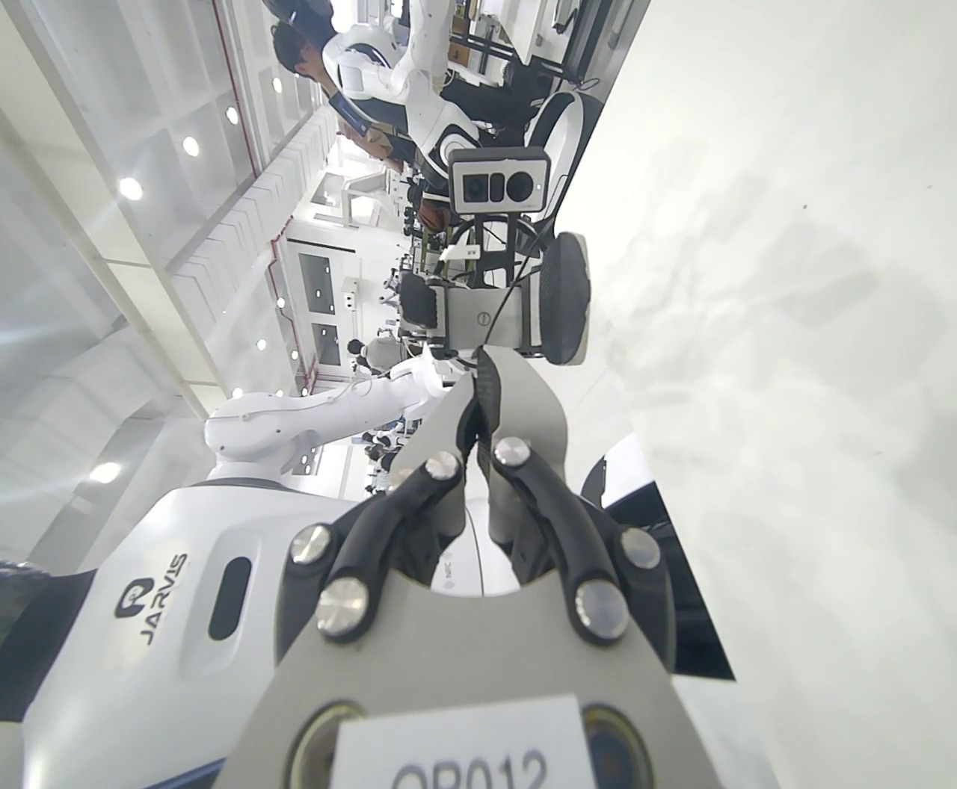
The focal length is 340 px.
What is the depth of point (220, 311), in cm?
407.6
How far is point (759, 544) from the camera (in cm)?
19.9
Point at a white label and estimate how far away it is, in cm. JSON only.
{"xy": [529, 743], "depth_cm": 4.3}
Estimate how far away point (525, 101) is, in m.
1.86
